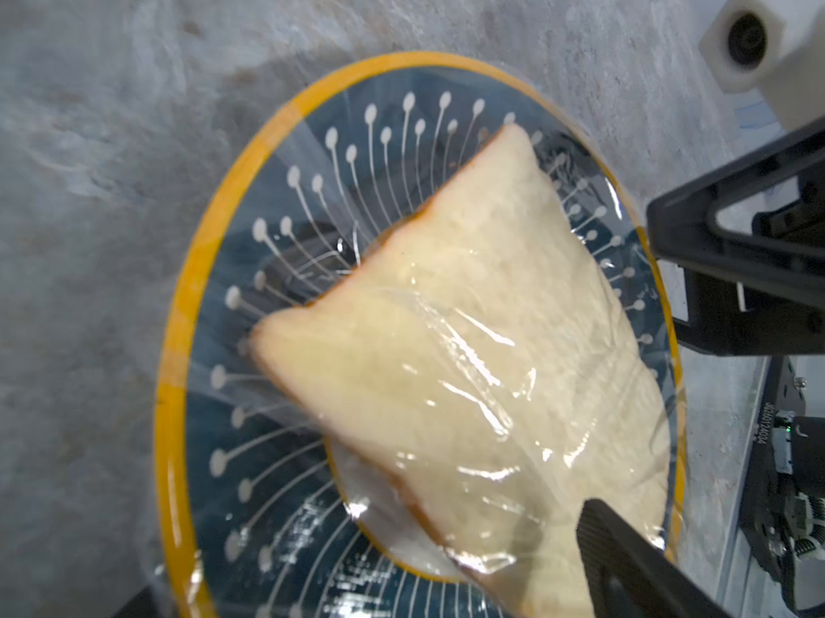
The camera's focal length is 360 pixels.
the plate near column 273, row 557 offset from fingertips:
left: 1.4 inches; down: 0.1 inches; back: 0.4 inches
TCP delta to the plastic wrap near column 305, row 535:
left: 1.2 inches; down: 0.2 inches; back: 0.1 inches
